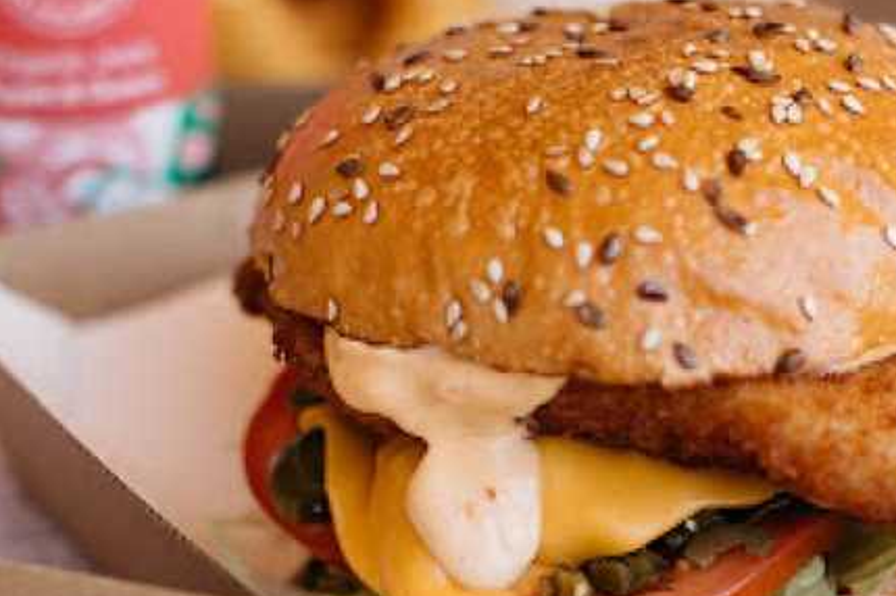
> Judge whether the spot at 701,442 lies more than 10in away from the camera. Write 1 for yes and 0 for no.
1
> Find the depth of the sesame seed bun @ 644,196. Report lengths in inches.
19.9
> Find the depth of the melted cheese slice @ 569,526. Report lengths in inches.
20.2
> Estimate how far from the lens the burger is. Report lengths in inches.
19.7
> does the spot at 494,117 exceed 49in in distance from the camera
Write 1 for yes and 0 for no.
0
